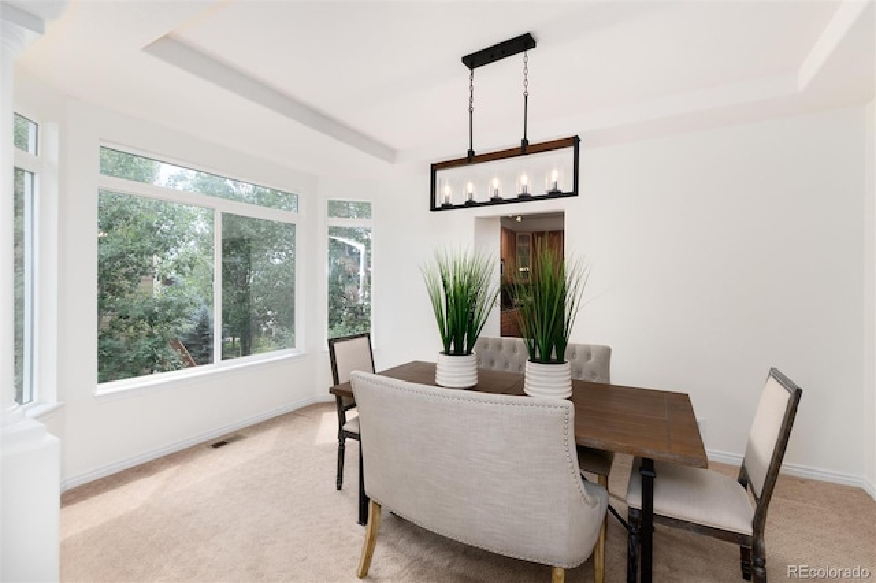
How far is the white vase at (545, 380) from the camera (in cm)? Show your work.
Edges: (523, 379), (572, 379)
Physical size ≈ 24.5 cm
Apparent size = 572 - 523 = 49 px
Focal length ≈ 400 px
Depth = focal length * physical size / apparent size = 400 * 24.5 / 49 = 200.0 cm
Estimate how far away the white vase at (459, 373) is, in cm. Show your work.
Edges: (435, 371), (478, 371)
Physical size ≈ 23.9 cm
Apparent size = 478 - 435 = 43 px
Depth = focal length * physical size / apparent size = 400 * 23.9 / 43 = 222.3 cm
